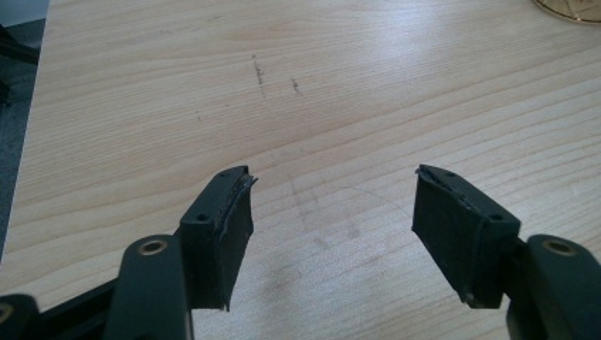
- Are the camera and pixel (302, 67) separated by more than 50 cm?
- no
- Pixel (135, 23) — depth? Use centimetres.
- 24.5 cm
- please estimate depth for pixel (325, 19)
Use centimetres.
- 23.3 cm
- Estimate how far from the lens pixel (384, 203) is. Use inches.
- 6.1 in
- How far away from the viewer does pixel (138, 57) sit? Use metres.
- 0.224 m
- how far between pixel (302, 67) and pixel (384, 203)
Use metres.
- 0.109 m
